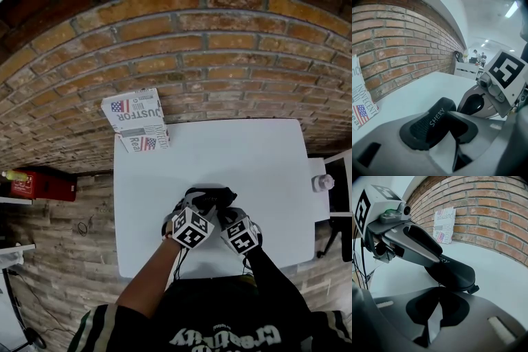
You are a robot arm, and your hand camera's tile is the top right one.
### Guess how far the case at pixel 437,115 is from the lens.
Around 105 mm.

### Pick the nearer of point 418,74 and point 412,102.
Point 412,102.

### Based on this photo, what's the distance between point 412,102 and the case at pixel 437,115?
Around 150 mm.

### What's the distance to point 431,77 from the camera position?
Around 437 mm.

